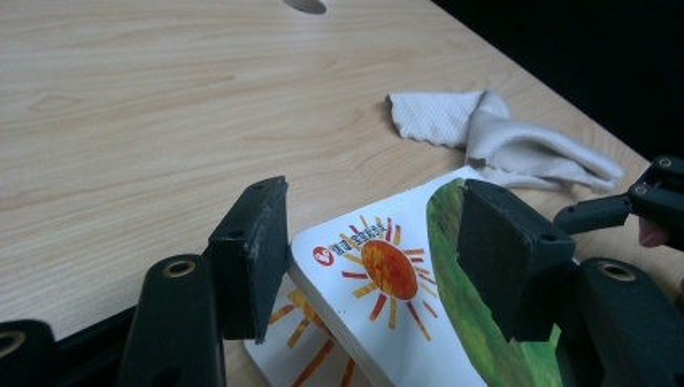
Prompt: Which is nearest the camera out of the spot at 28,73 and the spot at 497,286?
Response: spot at 497,286

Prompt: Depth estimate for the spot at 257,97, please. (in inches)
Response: 9.3

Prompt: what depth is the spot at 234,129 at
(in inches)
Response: 8.2

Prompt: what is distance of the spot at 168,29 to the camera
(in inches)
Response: 10.0

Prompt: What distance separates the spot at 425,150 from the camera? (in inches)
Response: 10.3

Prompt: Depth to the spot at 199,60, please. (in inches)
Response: 9.5

